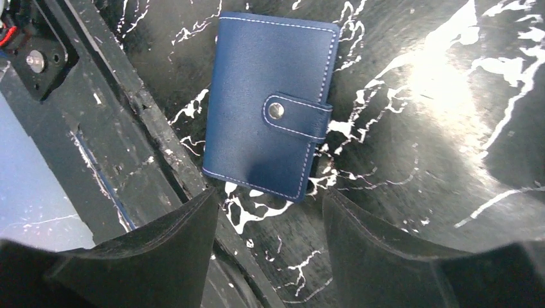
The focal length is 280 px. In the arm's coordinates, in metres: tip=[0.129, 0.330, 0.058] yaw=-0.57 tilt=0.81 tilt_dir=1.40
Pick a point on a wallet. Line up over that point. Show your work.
Wallet: at (269, 109)
Where the gripper would land: (276, 179)
Error right in the picture ≈ -0.003 m
Error up in the picture ≈ 0.043 m
Picture right, in the arm's axes = (cos(yaw), sin(yaw)) = (cos(-0.57), sin(-0.57)) = (0.842, -0.540)
Picture up, in the arm's axes = (-sin(yaw), cos(yaw)) = (0.540, 0.842)
Move = error right × picture right + error up × picture up = -0.003 × (0.842, -0.540) + 0.043 × (0.540, 0.842) = (0.021, 0.038) m
Goal = tip + move = (0.129, 0.330) + (0.021, 0.038) = (0.150, 0.368) m
Distance to move = √(0.021² + 0.038²) = 0.043 m
Already lined up (within 0.02 m)? 0.043 ≥ 0.02, so no
